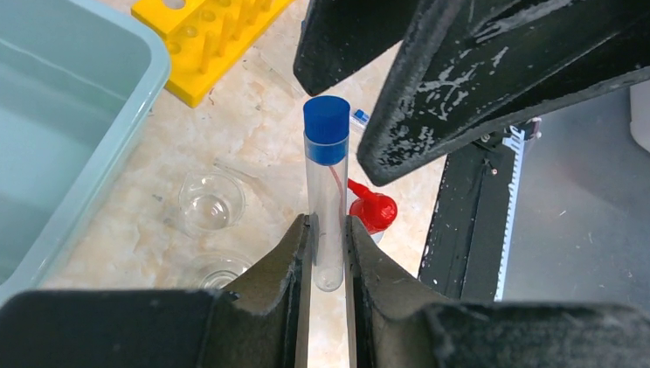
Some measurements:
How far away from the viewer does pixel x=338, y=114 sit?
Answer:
4 in
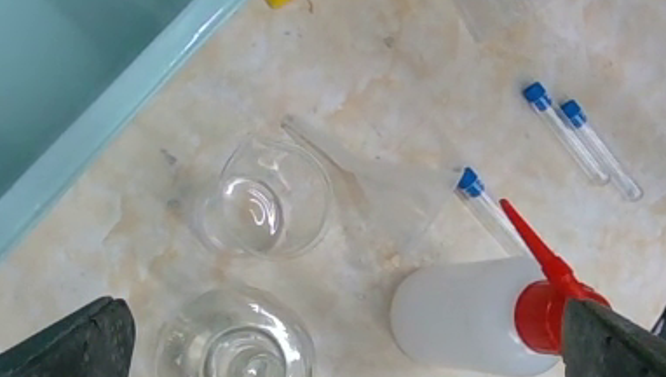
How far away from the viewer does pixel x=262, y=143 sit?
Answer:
17 in
